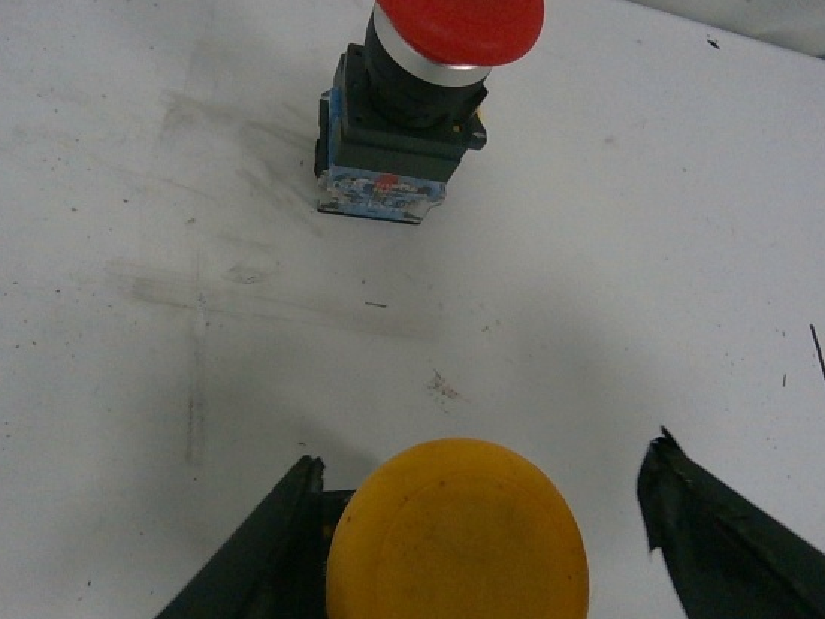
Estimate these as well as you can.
How much should the end effector move right or left, up or down, and forward or back to get to the red-capped button @ (440, 51)? Report lengths in centimetres. Leave out the unit. Positive means right and down and forward.
Answer: [-0.2, -5.9, +5.0]
What's the fingertip-to-target distance if the target is the yellow button @ (458, 559)? Report lengths in centimetres. Leave out the unit.
Answer: 2.5
